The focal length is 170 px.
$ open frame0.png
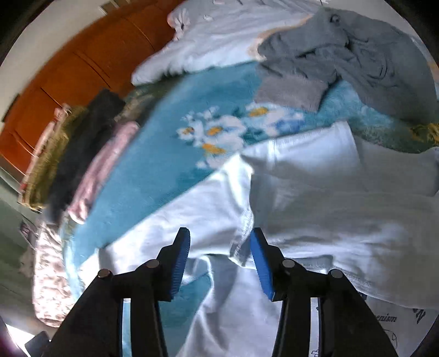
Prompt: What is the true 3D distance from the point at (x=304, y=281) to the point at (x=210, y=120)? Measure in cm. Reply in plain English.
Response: The distance of the point at (x=304, y=281) from the point at (x=210, y=120) is about 27.3 cm.

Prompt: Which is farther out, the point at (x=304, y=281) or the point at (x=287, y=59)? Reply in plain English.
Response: Looking at the point at (x=304, y=281) and the point at (x=287, y=59), the one further back is the point at (x=287, y=59).

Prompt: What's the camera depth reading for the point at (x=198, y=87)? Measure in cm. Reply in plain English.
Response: The point at (x=198, y=87) is at a depth of 37.6 cm.

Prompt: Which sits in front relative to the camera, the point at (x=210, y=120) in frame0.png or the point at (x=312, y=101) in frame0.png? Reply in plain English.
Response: Between the point at (x=210, y=120) in frame0.png and the point at (x=312, y=101) in frame0.png, the lens is nearest to the point at (x=312, y=101) in frame0.png.

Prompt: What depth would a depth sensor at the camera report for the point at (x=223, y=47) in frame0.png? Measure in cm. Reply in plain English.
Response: In camera coordinates, the point at (x=223, y=47) in frame0.png has a depth of 34.2 cm.

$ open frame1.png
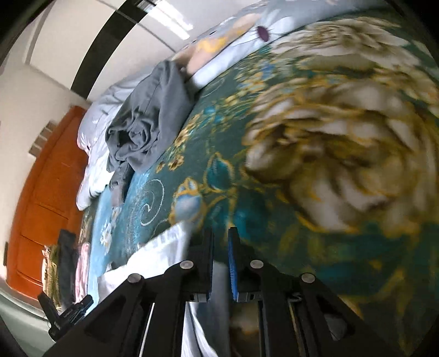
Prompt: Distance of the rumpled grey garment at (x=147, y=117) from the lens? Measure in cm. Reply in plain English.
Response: From the viewpoint of this photo, the rumpled grey garment at (x=147, y=117) is 35.4 cm away.

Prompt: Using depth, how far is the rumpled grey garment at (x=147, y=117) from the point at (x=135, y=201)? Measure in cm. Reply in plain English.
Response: Straight-line distance, the rumpled grey garment at (x=147, y=117) to the point at (x=135, y=201): 20.0 cm.

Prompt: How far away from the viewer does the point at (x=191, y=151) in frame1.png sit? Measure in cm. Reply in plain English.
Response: The z-distance from the camera to the point at (x=191, y=151) in frame1.png is 24.6 cm.

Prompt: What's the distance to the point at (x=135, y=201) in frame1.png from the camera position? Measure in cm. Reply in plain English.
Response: Looking through the camera, the point at (x=135, y=201) in frame1.png is about 32.4 cm away.

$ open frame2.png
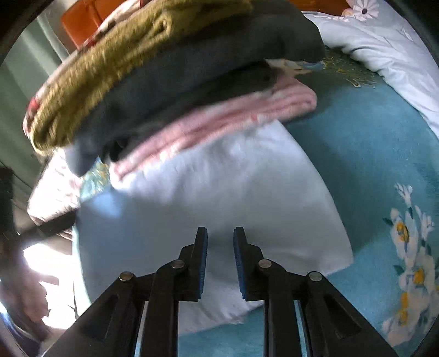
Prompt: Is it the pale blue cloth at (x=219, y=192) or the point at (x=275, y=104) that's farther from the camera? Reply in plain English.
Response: In terms of distance to the camera, between the pale blue cloth at (x=219, y=192) and the point at (x=275, y=104) the larger belongs to the point at (x=275, y=104).

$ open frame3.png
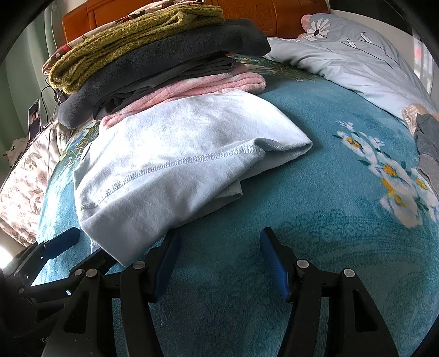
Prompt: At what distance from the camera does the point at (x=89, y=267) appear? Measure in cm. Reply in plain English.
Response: From where the picture was taken, the point at (x=89, y=267) is about 7.7 cm away.

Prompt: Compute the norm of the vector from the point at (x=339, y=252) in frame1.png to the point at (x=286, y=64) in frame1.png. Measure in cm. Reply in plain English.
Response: Between the point at (x=339, y=252) in frame1.png and the point at (x=286, y=64) in frame1.png, the distance is 24.9 cm.

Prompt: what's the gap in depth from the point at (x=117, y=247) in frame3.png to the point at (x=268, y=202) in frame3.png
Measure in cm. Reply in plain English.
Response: The point at (x=268, y=202) in frame3.png is more remote from the camera than the point at (x=117, y=247) in frame3.png by 3.7 cm.

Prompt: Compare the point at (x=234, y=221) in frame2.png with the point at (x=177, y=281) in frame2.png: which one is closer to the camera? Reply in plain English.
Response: In the comparison between the point at (x=234, y=221) in frame2.png and the point at (x=177, y=281) in frame2.png, the closer to the camera is the point at (x=177, y=281) in frame2.png.

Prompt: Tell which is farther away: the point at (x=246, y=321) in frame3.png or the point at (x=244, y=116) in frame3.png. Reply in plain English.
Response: Of the two, the point at (x=246, y=321) in frame3.png and the point at (x=244, y=116) in frame3.png, the farther is the point at (x=244, y=116) in frame3.png.

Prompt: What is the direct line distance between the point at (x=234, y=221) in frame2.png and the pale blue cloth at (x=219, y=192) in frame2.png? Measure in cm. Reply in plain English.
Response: In the real scene, the point at (x=234, y=221) in frame2.png and the pale blue cloth at (x=219, y=192) in frame2.png are separated by 3.0 cm, point to point.

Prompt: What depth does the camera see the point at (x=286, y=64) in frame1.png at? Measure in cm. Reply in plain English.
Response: Seen from the camera, the point at (x=286, y=64) in frame1.png lies at a depth of 18.5 cm.

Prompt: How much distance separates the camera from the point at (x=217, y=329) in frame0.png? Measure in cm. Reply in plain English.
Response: From the lens, the point at (x=217, y=329) in frame0.png is about 11.2 cm away.

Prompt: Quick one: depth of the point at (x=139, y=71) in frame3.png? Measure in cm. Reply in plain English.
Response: The distance from the camera to the point at (x=139, y=71) in frame3.png is 17.7 cm.

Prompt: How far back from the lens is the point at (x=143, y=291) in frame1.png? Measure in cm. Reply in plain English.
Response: The camera is separated from the point at (x=143, y=291) in frame1.png by 6.2 cm.

